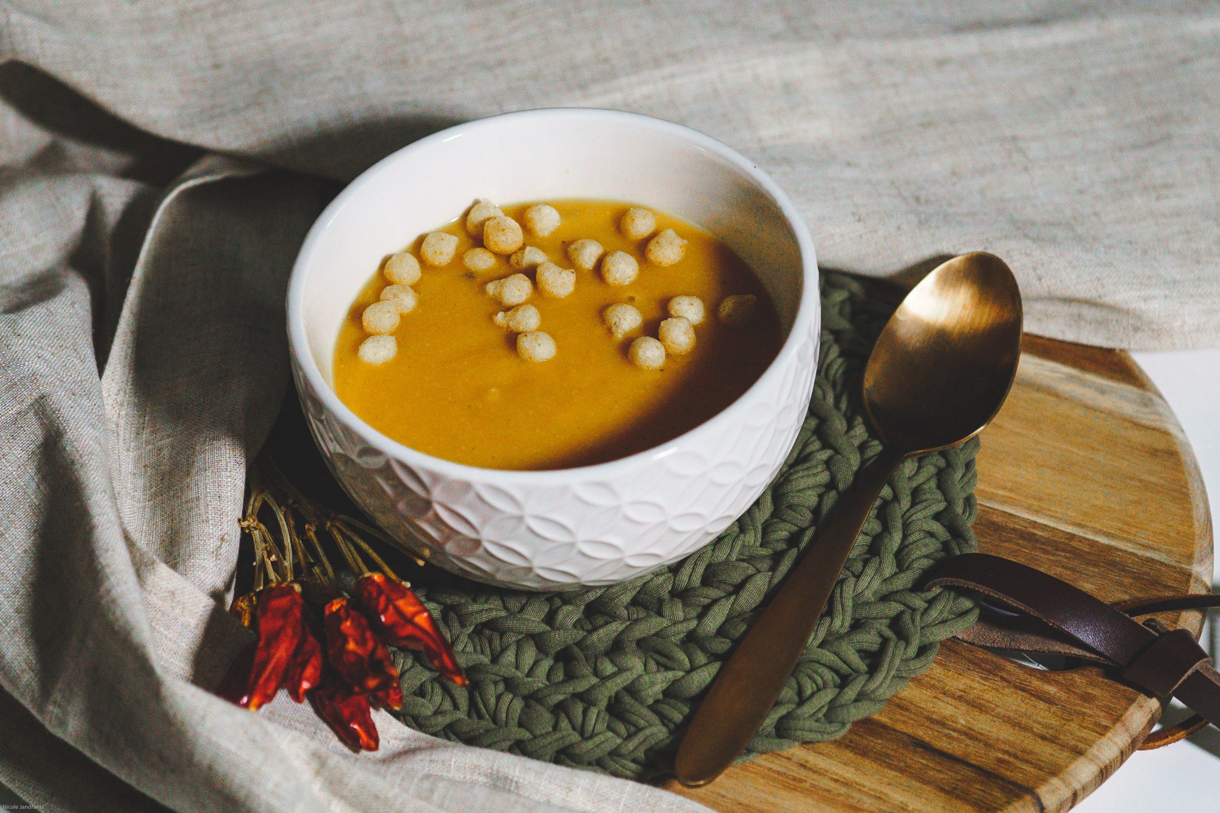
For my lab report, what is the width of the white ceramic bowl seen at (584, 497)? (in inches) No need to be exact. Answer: 6 inches.
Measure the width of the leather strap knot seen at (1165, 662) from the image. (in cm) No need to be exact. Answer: 2 centimeters.
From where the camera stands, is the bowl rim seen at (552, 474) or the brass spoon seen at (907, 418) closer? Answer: The bowl rim.
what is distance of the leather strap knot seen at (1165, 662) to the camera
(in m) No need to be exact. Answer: 0.46 meters.
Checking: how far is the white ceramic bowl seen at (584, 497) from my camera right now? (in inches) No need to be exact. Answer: 17 inches.
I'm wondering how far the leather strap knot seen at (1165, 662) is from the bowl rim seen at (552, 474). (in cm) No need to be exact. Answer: 19 centimeters.
